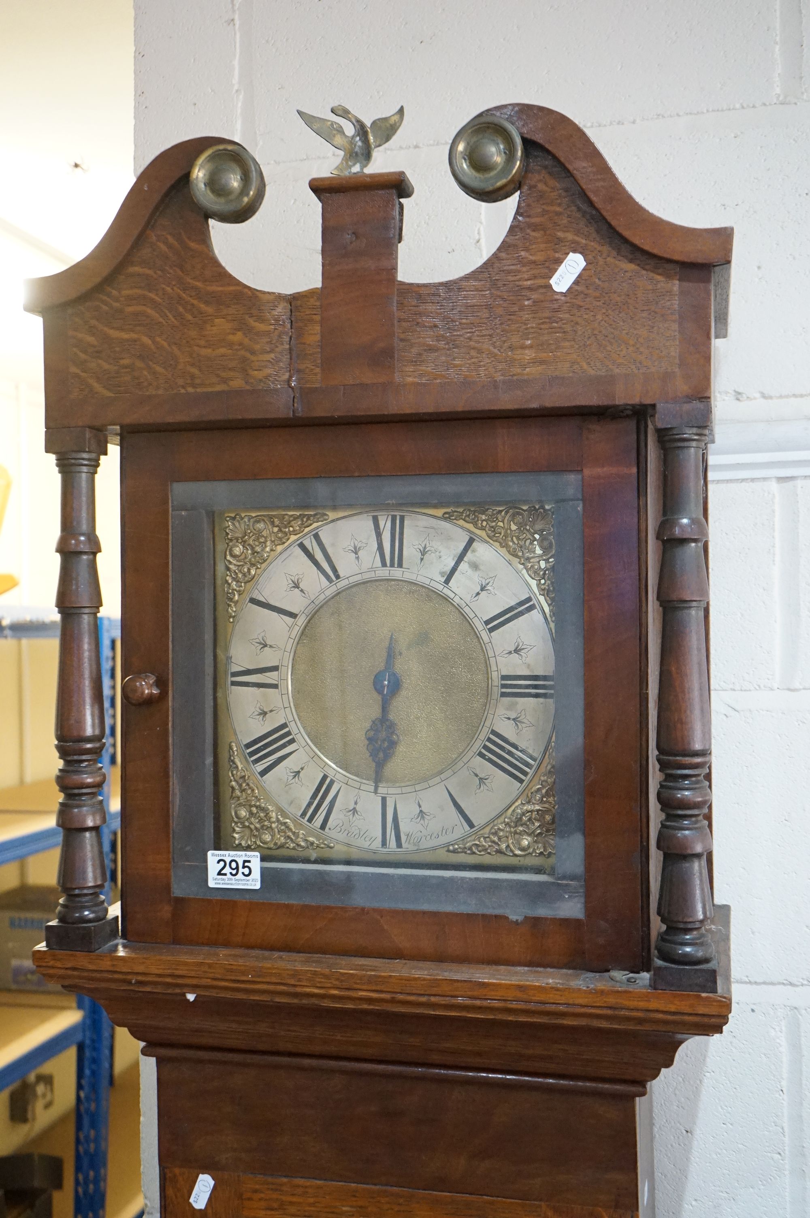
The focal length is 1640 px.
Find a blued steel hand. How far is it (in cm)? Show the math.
Position in the image: (384, 725)
Opposite edges: (375, 791), (391, 635)
Apparent span = √((391 − 375)² + (791 − 635)²) = 157 px
Real span ≈ 12.2 cm
Depth = focal length × real span / apparent span = 1640 × 12.2 / 157 = 127.4 cm
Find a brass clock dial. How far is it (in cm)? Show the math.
Position in the image: (392, 681)
Opposite edges: (378, 510), (407, 854)
Apparent span = √((407 − 378)² + (854 − 510)²) = 345 px
Real span ≈ 26.7 cm
Depth = focal length × real span / apparent span = 1640 × 26.7 / 345 = 126.9 cm
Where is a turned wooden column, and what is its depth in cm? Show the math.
Position in the image: (682, 710)
Opposite edges: (682, 408), (682, 988)
Apparent span = 988 − 408 = 580 px
Real span ≈ 42.1 cm
Depth = focal length × real span / apparent span = 1640 × 42.1 / 580 = 119.0 cm
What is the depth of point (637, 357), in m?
1.20
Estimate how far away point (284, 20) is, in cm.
163.7
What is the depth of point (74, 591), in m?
1.29
